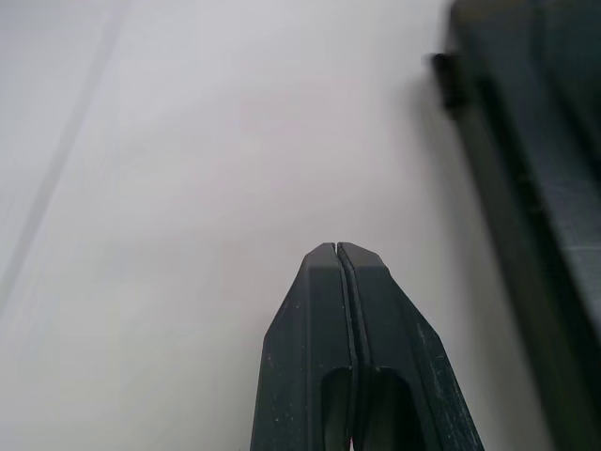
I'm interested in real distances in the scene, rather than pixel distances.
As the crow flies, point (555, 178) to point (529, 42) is 5 cm.
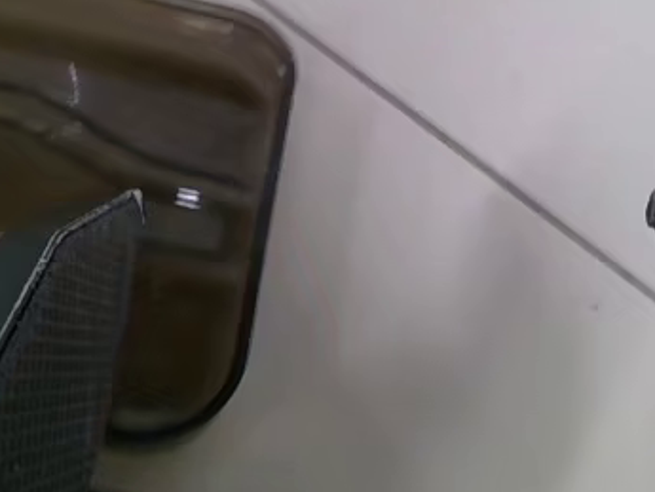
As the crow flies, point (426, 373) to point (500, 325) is 2 cm.
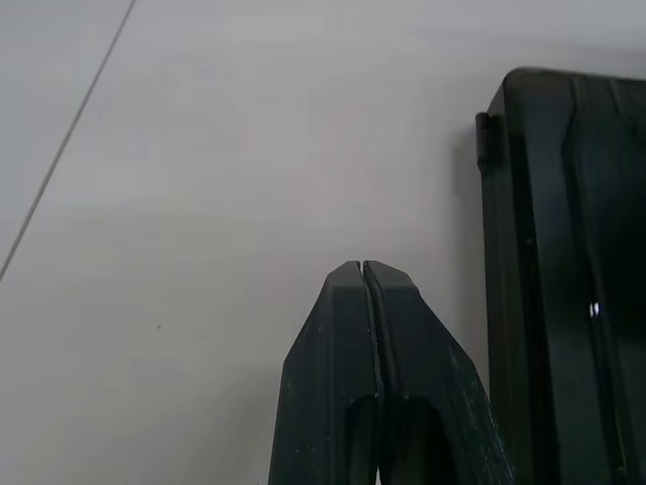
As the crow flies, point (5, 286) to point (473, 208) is 19 cm.
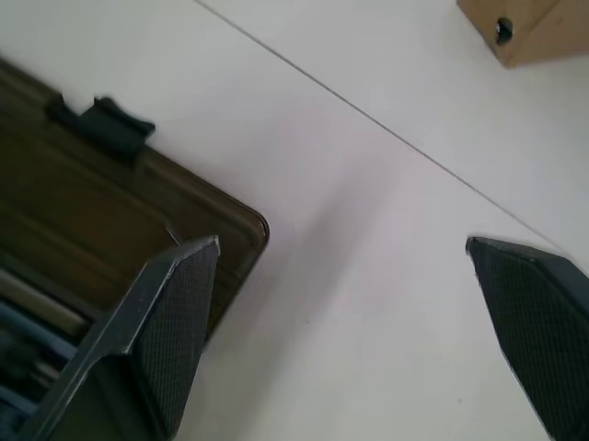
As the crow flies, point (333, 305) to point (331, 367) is 3 cm.
